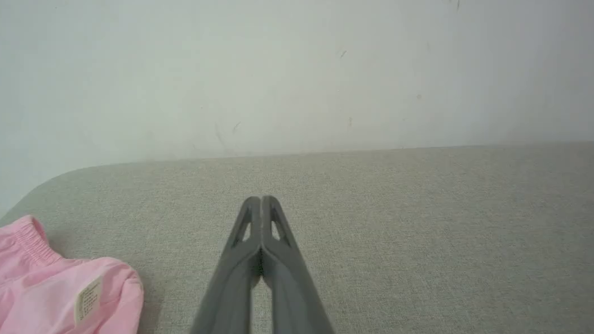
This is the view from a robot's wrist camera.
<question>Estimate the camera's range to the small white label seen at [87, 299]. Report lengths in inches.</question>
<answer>7.0</answer>
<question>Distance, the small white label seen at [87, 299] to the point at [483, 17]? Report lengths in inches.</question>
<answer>25.6</answer>
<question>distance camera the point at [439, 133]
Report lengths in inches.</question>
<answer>23.8</answer>
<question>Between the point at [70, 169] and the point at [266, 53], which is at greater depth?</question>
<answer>point at [70, 169]</answer>
